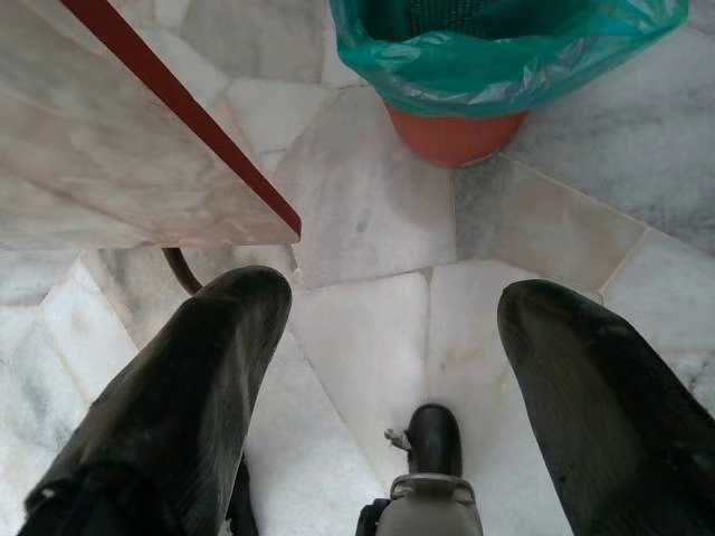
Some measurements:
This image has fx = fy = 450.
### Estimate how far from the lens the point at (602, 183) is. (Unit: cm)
~64.8cm

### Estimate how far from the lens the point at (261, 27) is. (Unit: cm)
~78.2cm

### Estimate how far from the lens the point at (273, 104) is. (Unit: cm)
~75.2cm

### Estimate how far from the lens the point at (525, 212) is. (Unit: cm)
~65.6cm

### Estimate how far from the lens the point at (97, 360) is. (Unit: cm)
~72.7cm

